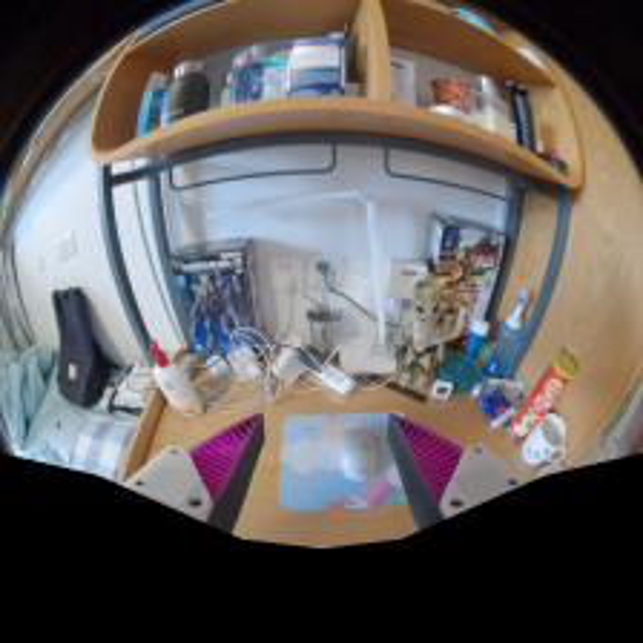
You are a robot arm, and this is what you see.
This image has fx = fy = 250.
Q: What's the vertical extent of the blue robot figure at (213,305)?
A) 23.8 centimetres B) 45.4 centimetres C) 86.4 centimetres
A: A
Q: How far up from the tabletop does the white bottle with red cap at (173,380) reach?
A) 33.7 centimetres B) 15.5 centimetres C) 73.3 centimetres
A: B
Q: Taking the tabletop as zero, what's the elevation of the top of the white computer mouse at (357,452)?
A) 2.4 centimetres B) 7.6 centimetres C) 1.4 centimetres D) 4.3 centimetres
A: D
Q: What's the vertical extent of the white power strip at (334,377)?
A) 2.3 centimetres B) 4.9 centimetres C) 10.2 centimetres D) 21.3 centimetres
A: B
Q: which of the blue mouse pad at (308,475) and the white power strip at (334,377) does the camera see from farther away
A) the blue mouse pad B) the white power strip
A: B
